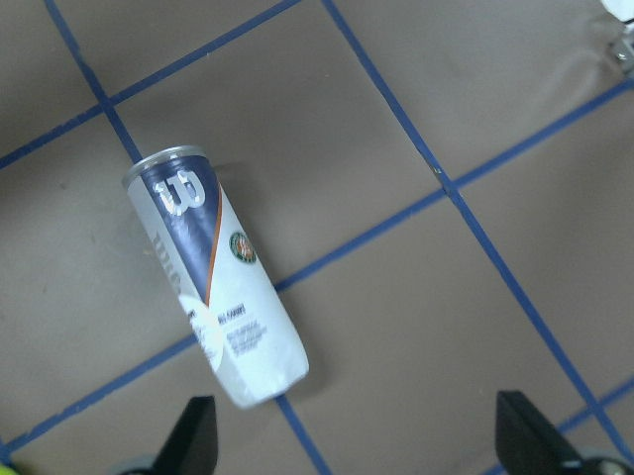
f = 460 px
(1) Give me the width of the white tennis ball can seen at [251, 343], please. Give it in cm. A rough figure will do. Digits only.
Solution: 7
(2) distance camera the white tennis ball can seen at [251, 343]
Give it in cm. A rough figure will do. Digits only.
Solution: 35
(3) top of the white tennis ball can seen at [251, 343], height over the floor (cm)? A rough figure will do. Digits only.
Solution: 8
